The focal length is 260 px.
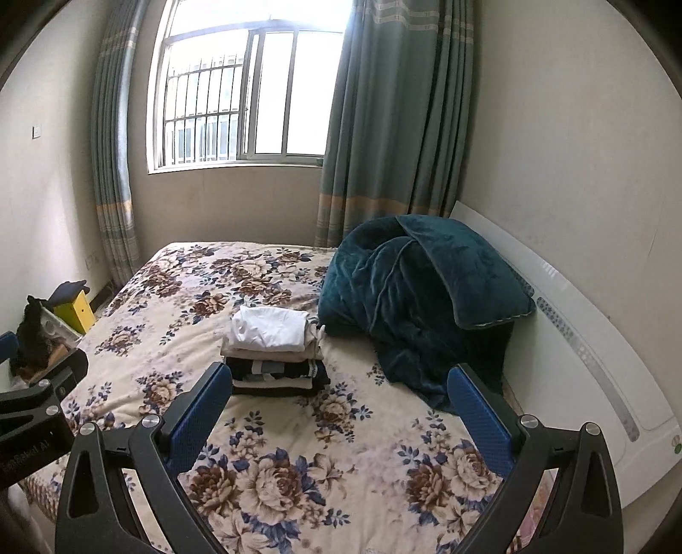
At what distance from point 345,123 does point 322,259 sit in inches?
29.79

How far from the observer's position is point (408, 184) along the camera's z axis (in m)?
1.379

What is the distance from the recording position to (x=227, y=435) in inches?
22.45

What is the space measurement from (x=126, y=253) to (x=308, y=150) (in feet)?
5.050

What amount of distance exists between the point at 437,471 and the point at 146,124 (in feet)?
7.284

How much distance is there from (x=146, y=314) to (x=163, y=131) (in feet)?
4.344

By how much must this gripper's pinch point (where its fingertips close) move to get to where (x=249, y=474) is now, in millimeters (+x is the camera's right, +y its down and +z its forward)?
(-223, 420, 365)

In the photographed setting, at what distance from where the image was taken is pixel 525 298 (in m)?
0.736

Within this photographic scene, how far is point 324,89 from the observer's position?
1.218 m

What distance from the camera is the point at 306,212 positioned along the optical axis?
152.5cm

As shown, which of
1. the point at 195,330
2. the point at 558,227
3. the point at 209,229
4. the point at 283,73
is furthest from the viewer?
the point at 209,229

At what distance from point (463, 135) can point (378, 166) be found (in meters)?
0.564

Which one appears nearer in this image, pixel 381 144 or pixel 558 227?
pixel 558 227

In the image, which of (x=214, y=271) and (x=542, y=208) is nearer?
(x=542, y=208)

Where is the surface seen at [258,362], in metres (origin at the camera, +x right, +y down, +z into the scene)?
(-0.216, 0.193, 0.650)

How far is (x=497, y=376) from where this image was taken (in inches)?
31.34

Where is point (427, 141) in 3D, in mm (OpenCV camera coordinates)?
(494, -829, 1234)

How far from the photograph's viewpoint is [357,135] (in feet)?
4.025

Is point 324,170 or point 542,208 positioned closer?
point 542,208

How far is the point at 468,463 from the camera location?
0.542m

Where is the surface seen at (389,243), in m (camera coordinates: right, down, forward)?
(0.193, -0.179, 0.990)

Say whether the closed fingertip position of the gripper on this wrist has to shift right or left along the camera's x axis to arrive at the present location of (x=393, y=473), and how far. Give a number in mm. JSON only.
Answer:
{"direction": "right", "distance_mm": 136}

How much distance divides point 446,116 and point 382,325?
47.81 inches

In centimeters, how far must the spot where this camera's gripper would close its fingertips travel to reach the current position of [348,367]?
72.6

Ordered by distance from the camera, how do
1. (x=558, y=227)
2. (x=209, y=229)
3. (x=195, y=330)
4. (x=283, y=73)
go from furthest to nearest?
(x=209, y=229), (x=283, y=73), (x=195, y=330), (x=558, y=227)

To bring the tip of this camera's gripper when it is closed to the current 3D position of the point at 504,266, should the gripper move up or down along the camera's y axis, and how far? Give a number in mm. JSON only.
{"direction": "up", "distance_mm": 118}

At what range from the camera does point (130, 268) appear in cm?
153.4
